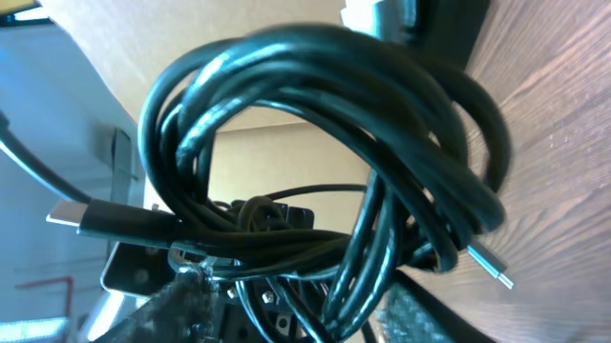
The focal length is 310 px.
- In terms of distance to the camera, which is greater: point [155, 60] or point [518, 223]?
- Point [155, 60]
- In terms of distance to the camera, which is greater: point [58, 272] or point [135, 68]?
- Point [58, 272]
- In terms of distance to the camera, which is greater: point [574, 71] or point [48, 110]?
- Point [48, 110]
- the depth at point [47, 272] in millimetres? No need to be exact. Spell it out.
- Three thousand two hundred sixty-eight millimetres
